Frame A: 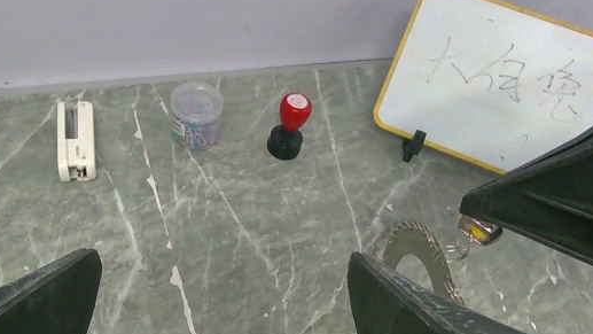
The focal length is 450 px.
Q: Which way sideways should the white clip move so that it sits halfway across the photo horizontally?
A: right
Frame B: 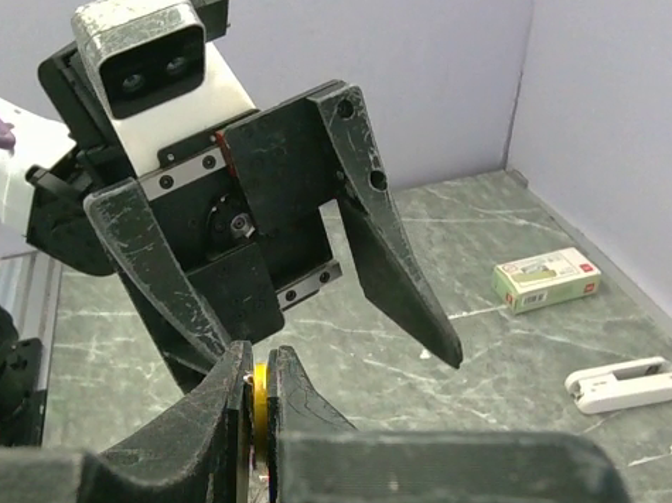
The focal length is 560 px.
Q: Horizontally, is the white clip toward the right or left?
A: right
